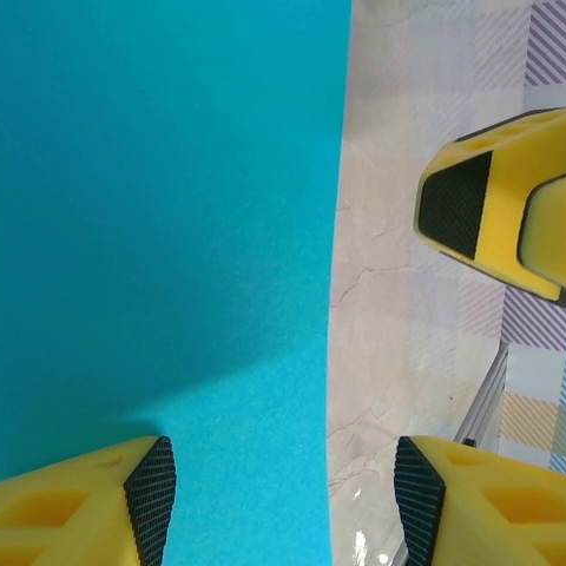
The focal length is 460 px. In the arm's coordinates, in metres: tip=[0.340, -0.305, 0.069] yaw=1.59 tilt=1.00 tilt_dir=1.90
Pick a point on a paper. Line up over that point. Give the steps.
Paper: at (122, 212)
Where the gripper would land: (128, 402)
Gap right in the picture ≈ 0.001 m
Gap up in the picture ≈ 0.048 m
Picture right, in the arm's axes = (cos(yaw), sin(yaw)) = (cos(1.59), sin(1.59)) = (-0.019, 1.000)
Picture up, in the arm's axes = (-sin(yaw), cos(yaw)) = (-1.000, -0.019)
Move = gap right · picture right + gap up · picture up = 0.001 · (-0.019, 1.000) + 0.048 · (-1.000, -0.019) = (-0.048, 0.000) m
New position = tip + move = (0.340, -0.305) + (-0.048, 0.000) = (0.292, -0.305) m
Distance to move = √((-0.048)² + 0.000²) = 0.048 m
Lined up already (within 0.02 m)? 0.048 ≥ 0.02, so no
